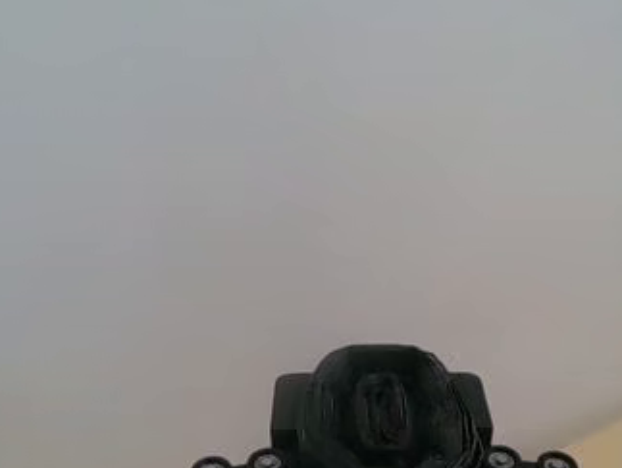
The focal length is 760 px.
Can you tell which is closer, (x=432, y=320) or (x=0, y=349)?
(x=0, y=349)

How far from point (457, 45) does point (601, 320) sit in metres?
0.234

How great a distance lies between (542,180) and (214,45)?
0.237 metres

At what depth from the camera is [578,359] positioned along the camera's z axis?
540 mm

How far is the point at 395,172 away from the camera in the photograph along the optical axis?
1.466ft

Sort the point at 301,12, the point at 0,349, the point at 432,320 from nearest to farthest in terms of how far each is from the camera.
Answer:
the point at 0,349
the point at 301,12
the point at 432,320

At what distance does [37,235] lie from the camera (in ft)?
1.178

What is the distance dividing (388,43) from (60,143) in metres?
0.185

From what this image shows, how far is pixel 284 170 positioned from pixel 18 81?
133 mm

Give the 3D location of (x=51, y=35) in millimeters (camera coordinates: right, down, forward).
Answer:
(-113, -86, 354)

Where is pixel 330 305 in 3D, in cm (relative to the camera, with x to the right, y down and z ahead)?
(1.1, 4.1, 43.4)

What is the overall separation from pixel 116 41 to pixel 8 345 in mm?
148

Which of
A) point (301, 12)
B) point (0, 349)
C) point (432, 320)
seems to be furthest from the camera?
point (432, 320)

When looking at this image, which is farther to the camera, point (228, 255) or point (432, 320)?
point (432, 320)

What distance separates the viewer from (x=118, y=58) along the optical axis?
14.50 inches

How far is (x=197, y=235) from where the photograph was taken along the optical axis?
1.295 feet

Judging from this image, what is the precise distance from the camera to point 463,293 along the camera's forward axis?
0.480 meters

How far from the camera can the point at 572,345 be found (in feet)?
1.753

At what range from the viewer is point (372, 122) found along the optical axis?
17.16 inches

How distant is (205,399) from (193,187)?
112mm

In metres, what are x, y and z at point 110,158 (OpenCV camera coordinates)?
(-0.093, -0.034, 0.371)

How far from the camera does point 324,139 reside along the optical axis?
42.3 centimetres
